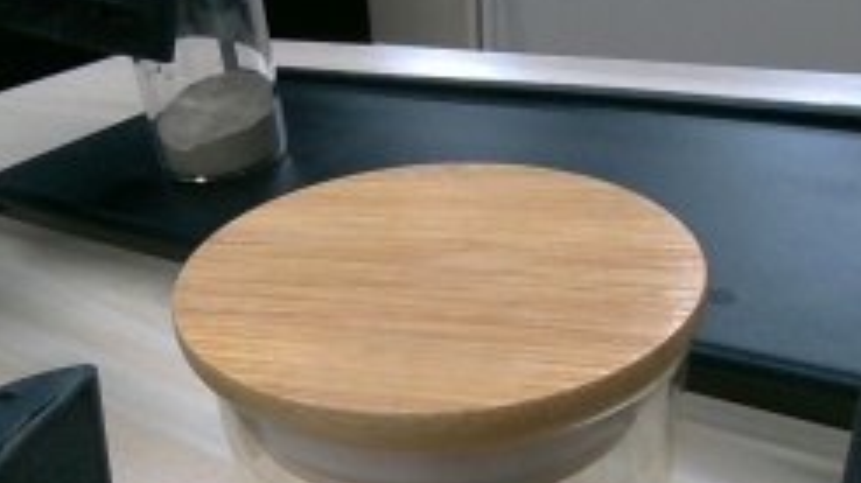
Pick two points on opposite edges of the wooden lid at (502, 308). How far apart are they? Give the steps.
Actual size ≈ 6.2 cm
Endpoints: (173, 308), (698, 308)
Size in pixels = 698 - 173 = 525 px
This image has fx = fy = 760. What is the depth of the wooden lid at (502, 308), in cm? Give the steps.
Depth = focal length * actual size / size in pixels = 760 * 6.2 / 525 = 9.0 cm
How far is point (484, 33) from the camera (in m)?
1.648
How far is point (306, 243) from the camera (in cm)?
10.6
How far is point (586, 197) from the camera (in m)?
0.111
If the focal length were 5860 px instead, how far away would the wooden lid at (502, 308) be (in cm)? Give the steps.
Depth = focal length * actual size / size in pixels = 5860 * 6.2 / 525 = 69.2 cm
